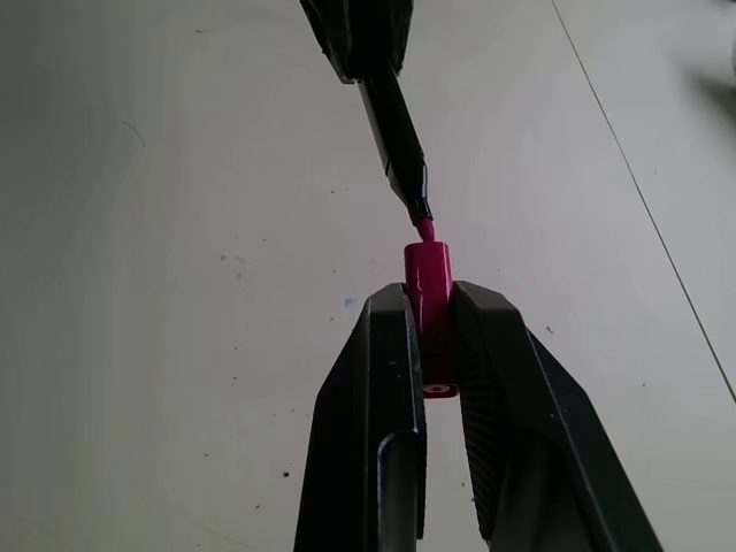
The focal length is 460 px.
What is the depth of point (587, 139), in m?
0.293
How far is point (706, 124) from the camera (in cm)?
34.1
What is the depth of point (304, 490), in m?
0.057
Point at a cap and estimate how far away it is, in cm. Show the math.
Location: (430, 293)
Opposite edges: (426, 241), (438, 397)
Span in the image = √((438 - 426)² + (397 - 241)²) = 156 px
Physical span ≈ 3.3 cm
Distance from the camera = focal length · physical span / span in the image = 460 · 3.3 / 156 = 9.7 cm
